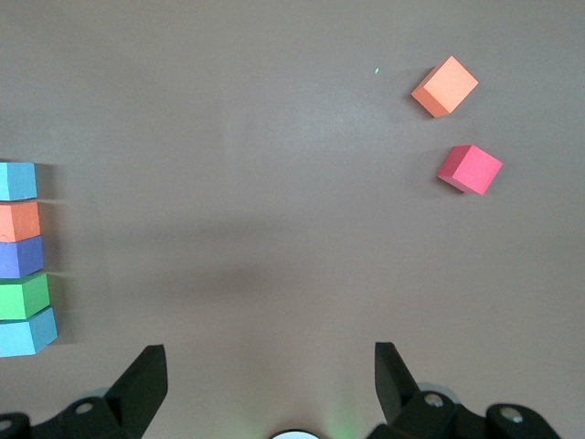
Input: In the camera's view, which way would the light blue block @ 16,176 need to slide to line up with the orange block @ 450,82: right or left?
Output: Right.
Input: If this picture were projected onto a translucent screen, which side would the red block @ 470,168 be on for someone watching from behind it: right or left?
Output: Left.
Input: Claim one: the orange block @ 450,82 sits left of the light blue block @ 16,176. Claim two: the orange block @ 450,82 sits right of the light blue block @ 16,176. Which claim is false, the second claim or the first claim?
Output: The first claim.
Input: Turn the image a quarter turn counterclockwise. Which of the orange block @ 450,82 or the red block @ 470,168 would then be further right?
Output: The red block.
